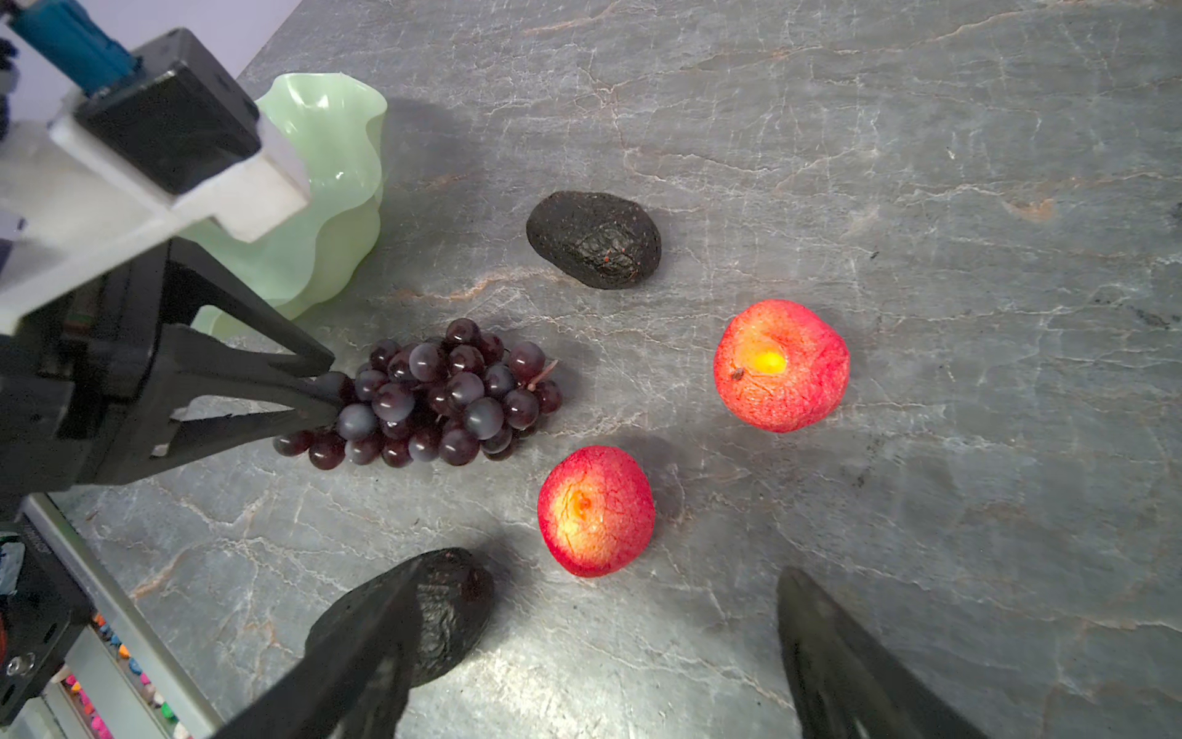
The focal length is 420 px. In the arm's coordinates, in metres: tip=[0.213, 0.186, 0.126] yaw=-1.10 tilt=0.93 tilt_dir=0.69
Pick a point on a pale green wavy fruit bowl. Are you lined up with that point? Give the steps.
Pale green wavy fruit bowl: pixel (326, 111)
Where the gripper would land, going straight down: (658, 576)
Error right in the image ≈ -0.246 m
Error up in the image ≈ 0.322 m
Image right, in the arm's axes = (cos(yaw), sin(yaw)) = (cos(-1.10), sin(-1.10)) = (0.454, -0.891)
Image up, in the arm's axes = (-sin(yaw), cos(yaw)) = (0.891, 0.454)
Move = error right × image right + error up × image up = -0.246 × (0.454, -0.891) + 0.322 × (0.891, 0.454) = (0.175, 0.365) m
New position = tip + move = (0.213, 0.186) + (0.175, 0.365) = (0.388, 0.551) m
Length of the move = √(0.175² + 0.365²) = 0.405 m
Lined up (within 0.02 m)? 0.405 ≥ 0.02, so no
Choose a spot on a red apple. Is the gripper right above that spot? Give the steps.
Red apple: pixel (782, 358)
Where the gripper would land, going straight down: (658, 576)
Error right in the image ≈ 0.063 m
Error up in the image ≈ 0.077 m
Image right, in the arm's axes = (cos(yaw), sin(yaw)) = (cos(-1.10), sin(-1.10)) = (0.454, -0.891)
Image up, in the arm's axes = (-sin(yaw), cos(yaw)) = (0.891, 0.454)
Move = error right × image right + error up × image up = 0.063 × (0.454, -0.891) + 0.077 × (0.891, 0.454) = (0.097, -0.021) m
New position = tip + move = (0.213, 0.186) + (0.097, -0.021) = (0.310, 0.165) m
Length of the move = √(0.097² + (-0.021)²) = 0.099 m
Lined up (within 0.02 m)? 0.099 ≥ 0.02, so no
